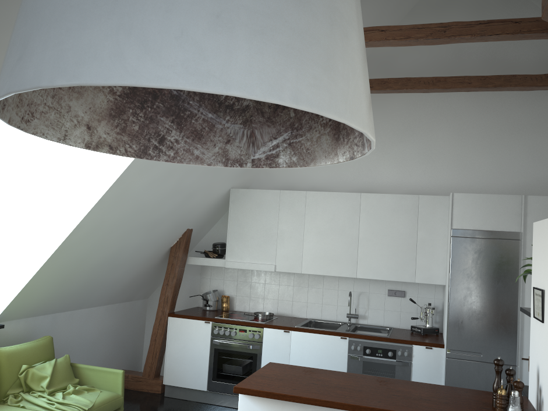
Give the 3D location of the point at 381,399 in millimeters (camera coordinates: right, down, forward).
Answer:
(614, 1106, 2940)

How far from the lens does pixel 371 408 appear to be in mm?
2782

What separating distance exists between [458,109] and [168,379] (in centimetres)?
438

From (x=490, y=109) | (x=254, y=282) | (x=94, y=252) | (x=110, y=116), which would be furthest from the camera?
(x=254, y=282)

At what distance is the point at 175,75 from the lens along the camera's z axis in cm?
66

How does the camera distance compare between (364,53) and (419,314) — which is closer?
(364,53)

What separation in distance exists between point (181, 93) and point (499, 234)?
4.23 metres

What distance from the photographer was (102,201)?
4148 millimetres

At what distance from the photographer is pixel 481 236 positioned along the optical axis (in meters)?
4.84

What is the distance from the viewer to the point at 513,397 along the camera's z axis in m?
2.79

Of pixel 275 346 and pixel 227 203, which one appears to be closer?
pixel 275 346

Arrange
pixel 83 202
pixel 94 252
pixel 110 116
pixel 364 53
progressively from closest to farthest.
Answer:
pixel 364 53
pixel 110 116
pixel 83 202
pixel 94 252

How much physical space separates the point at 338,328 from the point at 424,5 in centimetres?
384

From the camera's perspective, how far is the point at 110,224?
14.8ft

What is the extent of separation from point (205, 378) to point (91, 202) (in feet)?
8.05

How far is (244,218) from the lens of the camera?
5876 millimetres

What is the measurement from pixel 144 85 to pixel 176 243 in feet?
17.6

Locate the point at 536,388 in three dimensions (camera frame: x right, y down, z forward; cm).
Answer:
(151, 105, 296)

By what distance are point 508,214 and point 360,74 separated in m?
4.47

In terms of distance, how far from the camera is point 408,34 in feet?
13.8

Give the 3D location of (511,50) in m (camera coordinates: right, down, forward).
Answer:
(2.61, -1.70, 5.65)

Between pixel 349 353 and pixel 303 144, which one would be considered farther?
pixel 349 353

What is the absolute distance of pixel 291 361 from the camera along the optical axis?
17.3 feet
